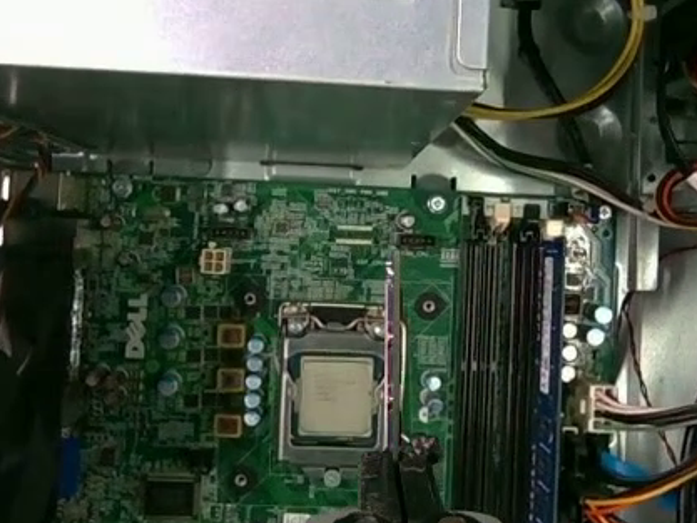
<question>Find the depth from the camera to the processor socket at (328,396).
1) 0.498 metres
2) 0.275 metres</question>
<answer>2</answer>
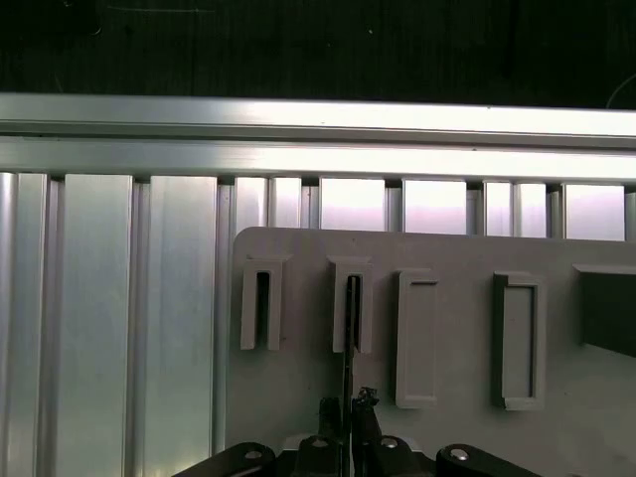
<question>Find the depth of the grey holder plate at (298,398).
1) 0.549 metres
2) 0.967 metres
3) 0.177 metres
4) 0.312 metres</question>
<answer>3</answer>
